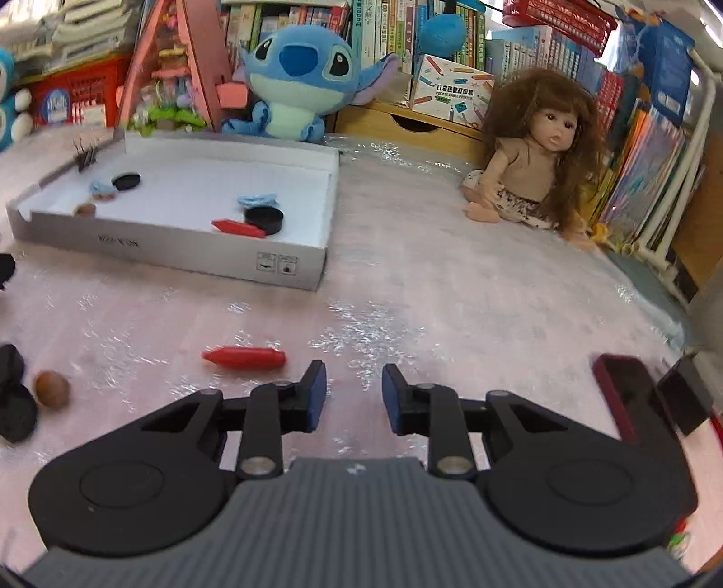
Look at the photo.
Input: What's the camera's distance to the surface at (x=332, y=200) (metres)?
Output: 0.294 metres
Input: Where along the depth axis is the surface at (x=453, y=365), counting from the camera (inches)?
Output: 8.1 inches
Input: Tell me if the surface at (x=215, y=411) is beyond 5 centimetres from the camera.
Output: yep
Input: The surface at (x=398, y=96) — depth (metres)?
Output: 0.456 metres
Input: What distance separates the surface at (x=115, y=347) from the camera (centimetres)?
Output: 15.5 centimetres
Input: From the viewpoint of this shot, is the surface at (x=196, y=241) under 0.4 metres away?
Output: yep
